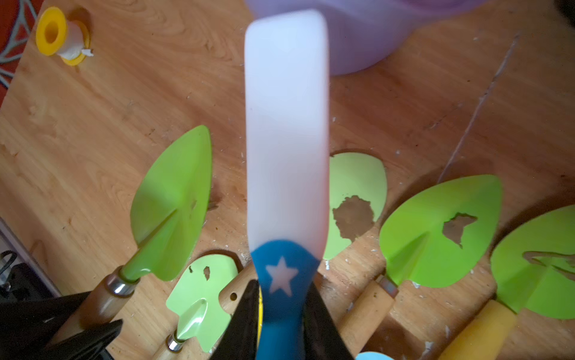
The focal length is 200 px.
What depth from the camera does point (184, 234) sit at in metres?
0.145

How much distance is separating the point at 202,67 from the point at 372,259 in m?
0.266

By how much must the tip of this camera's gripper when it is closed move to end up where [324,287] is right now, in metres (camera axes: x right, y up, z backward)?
(0.043, -0.054, -0.107)

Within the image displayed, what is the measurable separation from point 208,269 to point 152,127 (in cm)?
17.6

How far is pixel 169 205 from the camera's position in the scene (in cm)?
14.3

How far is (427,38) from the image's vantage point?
18.1 centimetres

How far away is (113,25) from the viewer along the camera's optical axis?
0.268 meters

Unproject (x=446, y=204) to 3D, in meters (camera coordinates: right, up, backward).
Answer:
(0.141, -0.023, -0.170)

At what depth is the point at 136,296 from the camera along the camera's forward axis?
26.0 centimetres

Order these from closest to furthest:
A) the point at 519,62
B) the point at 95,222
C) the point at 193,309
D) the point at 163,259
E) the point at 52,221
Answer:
the point at 163,259 → the point at 519,62 → the point at 193,309 → the point at 95,222 → the point at 52,221

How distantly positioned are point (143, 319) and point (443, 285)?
33.8cm

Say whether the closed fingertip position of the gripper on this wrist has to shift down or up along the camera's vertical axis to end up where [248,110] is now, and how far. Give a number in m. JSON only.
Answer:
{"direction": "up", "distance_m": 0.074}

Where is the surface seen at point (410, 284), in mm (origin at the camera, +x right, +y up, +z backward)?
(118, -93, -184)

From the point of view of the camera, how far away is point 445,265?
173mm

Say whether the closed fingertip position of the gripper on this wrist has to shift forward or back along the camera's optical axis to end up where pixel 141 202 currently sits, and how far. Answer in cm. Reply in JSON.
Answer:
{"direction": "forward", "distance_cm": 5.3}

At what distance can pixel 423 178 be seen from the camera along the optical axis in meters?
0.181

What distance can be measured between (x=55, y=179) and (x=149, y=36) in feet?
0.790

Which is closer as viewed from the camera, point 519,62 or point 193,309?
point 519,62

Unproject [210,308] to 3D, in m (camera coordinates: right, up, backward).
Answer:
(-0.082, -0.143, -0.233)

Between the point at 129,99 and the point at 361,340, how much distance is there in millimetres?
355

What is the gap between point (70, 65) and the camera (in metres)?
0.288

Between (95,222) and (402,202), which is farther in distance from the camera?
(95,222)

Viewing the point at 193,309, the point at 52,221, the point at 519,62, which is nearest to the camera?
the point at 519,62

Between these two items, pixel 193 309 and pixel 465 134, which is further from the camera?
pixel 193 309

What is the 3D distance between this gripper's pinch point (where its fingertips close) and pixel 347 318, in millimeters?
118

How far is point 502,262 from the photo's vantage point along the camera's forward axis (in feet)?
0.540

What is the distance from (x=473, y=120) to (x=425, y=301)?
154 mm
